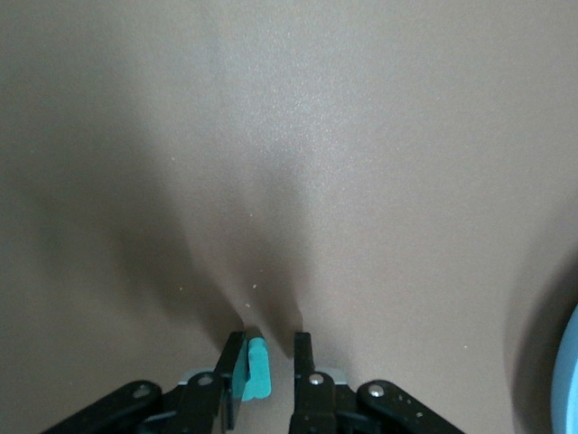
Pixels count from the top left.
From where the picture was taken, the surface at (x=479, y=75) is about one hundred fifty-seven millimetres away.
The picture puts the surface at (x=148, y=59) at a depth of one hundred forty-one millimetres.
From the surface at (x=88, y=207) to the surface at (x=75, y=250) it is nineteen millimetres.
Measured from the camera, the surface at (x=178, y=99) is one hundred forty-four millimetres away.
